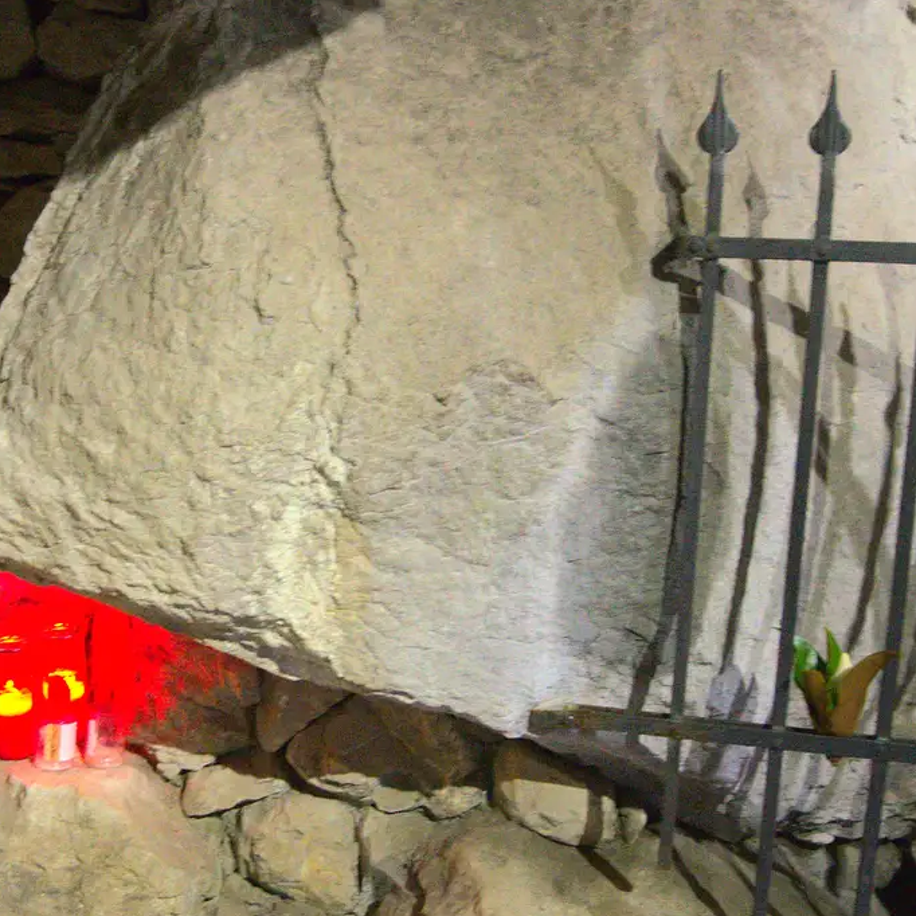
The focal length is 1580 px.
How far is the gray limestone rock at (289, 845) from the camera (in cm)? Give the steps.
Endpoints: (296, 790), (296, 900)
True size ≈ 26.3 cm
Size in pixels = 900 - 790 = 110 px
Distance = focal length × true size / size in pixels = 1580 × 26.3 / 110 = 377.8 cm
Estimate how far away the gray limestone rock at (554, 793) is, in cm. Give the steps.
Endpoints: (493, 766), (616, 833)
True size ≈ 31.2 cm
Size in pixels = √((616 - 493)² + (833 - 766)²) = 140 px
Distance = focal length × true size / size in pixels = 1580 × 31.2 / 140 = 352.1 cm
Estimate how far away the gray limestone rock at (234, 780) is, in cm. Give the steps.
Endpoints: (180, 801), (282, 766)
True size ≈ 26.8 cm
Size in pixels = √((282 - 180)² + (801 - 766)²) = 108 px
Distance = focal length × true size / size in pixels = 1580 × 26.8 / 108 = 392.1 cm
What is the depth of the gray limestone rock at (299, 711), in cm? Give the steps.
Endpoints: (262, 697), (346, 697)
True size ≈ 20.0 cm
Size in pixels = 346 - 262 = 84 px
Distance = focal length × true size / size in pixels = 1580 × 20.0 / 84 = 376.2 cm
